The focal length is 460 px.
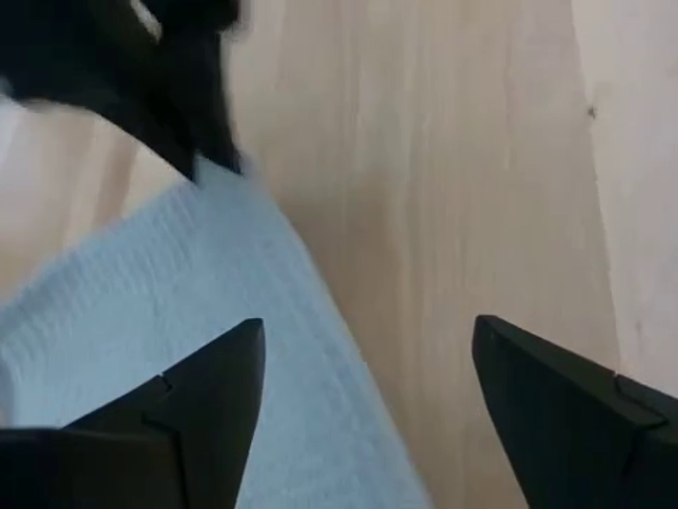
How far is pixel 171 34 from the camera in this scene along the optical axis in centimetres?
13.1

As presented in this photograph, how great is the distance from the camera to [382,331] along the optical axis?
0.17 m

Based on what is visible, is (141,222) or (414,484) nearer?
(414,484)

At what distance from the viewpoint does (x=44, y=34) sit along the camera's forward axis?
0.12 meters

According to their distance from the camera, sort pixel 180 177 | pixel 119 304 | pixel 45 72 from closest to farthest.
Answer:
1. pixel 45 72
2. pixel 119 304
3. pixel 180 177

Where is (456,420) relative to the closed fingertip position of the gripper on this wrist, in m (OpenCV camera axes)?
(0.032, 0.036, 0.044)

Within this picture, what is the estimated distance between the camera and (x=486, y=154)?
0.595 feet

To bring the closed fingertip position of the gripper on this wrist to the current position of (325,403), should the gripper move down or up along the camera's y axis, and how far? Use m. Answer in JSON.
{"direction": "down", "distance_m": 0.036}

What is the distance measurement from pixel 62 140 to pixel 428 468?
306mm

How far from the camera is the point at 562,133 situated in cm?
17.2

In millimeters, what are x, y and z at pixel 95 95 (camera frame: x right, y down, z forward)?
(-74, -48, 136)

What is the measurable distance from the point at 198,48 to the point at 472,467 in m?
0.15

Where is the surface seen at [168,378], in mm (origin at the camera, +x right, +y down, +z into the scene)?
(-27, 20, 72)

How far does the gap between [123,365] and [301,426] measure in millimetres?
94

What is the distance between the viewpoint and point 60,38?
120 mm

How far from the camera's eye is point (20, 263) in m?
0.28

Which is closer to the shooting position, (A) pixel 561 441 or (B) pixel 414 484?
(A) pixel 561 441

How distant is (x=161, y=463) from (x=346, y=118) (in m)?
0.19

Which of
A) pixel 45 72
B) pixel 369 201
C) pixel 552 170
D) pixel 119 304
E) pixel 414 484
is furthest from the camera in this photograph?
pixel 119 304

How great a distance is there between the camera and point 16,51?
118 mm

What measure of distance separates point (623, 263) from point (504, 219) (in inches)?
1.58

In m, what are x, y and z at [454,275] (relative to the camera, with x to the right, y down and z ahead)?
(0.042, 0.008, 0.170)

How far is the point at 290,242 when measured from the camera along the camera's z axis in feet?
0.64

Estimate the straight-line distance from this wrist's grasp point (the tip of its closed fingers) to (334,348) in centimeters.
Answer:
6.8

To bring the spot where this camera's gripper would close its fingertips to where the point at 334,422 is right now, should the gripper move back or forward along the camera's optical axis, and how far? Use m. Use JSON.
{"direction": "forward", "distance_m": 0.056}

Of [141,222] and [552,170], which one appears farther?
[141,222]

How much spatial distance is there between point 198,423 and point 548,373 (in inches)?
2.20
